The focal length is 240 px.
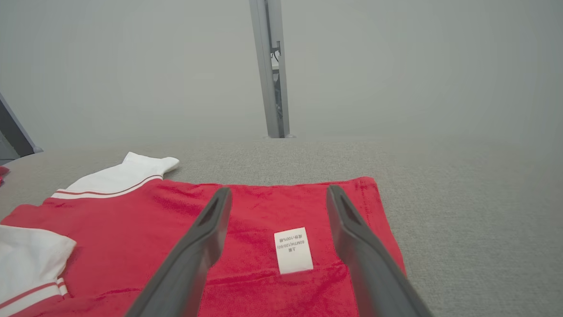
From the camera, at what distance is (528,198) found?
0.816ft

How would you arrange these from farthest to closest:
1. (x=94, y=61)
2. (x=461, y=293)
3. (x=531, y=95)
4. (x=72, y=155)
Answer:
1. (x=94, y=61)
2. (x=531, y=95)
3. (x=72, y=155)
4. (x=461, y=293)

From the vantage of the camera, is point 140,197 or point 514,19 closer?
point 140,197

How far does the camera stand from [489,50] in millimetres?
554

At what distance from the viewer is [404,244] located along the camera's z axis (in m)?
0.202

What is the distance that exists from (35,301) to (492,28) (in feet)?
2.833

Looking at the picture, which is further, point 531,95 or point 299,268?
point 531,95

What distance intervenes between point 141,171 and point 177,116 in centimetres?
45.3

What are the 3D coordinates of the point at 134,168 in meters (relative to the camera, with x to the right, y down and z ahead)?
(-0.223, 0.015, 0.347)

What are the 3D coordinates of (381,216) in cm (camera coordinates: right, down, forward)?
(9.6, 5.5, 22.5)

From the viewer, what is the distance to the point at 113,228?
9.58 inches

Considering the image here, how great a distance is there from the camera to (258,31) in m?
0.605

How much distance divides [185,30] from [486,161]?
2.275ft

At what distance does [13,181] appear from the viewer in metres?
0.370

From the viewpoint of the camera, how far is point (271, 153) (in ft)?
1.226

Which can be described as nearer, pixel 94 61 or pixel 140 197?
pixel 140 197

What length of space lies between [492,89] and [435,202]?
55.0cm

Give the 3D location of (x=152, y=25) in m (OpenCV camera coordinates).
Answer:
(-0.340, -0.350, 0.619)

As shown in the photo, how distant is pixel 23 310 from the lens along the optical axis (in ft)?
0.522

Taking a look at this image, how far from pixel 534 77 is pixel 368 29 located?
42.4 centimetres

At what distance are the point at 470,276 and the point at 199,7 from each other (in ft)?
2.337

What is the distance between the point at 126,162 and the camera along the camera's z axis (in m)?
0.364

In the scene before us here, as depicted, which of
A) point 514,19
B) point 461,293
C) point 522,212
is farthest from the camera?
point 514,19
